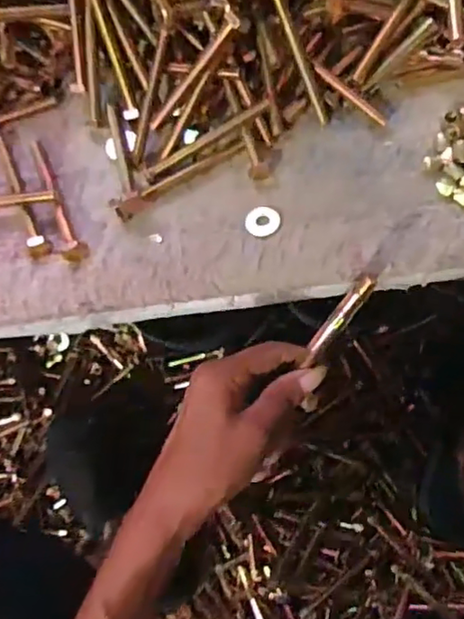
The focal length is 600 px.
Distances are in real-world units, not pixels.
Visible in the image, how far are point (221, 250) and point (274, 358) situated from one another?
9.1cm

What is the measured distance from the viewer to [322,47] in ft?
1.502

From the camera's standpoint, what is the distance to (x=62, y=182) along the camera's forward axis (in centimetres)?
47.6

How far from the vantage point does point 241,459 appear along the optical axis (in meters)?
0.355

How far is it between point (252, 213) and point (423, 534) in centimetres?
45.2

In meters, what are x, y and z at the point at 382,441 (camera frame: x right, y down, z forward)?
(0.188, 0.163, 0.707)

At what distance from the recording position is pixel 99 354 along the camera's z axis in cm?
85.7

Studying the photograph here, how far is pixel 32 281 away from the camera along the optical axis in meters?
0.452

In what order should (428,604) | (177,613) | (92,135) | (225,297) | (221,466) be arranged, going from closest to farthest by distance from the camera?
(221,466), (225,297), (92,135), (428,604), (177,613)

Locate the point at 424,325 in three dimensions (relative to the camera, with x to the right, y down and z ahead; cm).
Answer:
(24.4, 2.1, 71.6)

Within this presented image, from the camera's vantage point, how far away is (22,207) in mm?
469

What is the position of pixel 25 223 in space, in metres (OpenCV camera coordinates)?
(-0.142, -0.061, 0.466)

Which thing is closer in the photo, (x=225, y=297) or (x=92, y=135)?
(x=225, y=297)

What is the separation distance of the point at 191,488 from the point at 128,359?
1.735 ft

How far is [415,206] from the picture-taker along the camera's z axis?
40.8cm

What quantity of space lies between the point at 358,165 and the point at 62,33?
242mm

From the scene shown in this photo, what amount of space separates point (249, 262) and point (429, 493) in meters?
0.417

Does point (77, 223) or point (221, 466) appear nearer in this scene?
point (221, 466)

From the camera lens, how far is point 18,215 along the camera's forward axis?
1.540 ft

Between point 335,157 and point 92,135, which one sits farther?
point 92,135

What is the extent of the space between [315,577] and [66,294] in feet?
1.500

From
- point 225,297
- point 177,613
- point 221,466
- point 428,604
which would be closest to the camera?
point 221,466

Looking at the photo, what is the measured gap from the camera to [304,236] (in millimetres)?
419
